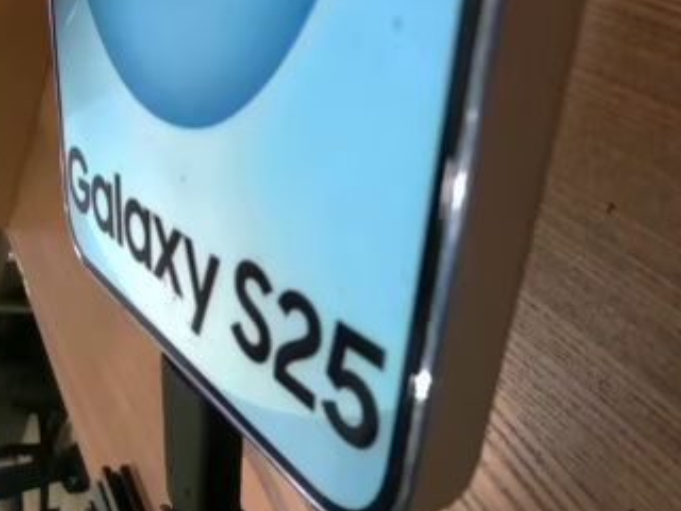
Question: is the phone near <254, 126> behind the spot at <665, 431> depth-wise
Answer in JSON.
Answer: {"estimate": false}

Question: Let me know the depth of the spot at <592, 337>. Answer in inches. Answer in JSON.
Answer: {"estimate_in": 8.6}

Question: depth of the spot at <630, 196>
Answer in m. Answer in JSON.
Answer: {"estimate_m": 0.214}

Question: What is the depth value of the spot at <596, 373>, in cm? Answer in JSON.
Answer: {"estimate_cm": 21.6}

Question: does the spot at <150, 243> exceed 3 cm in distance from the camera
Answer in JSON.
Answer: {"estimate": true}

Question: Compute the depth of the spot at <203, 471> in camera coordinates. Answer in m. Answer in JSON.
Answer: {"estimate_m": 0.085}

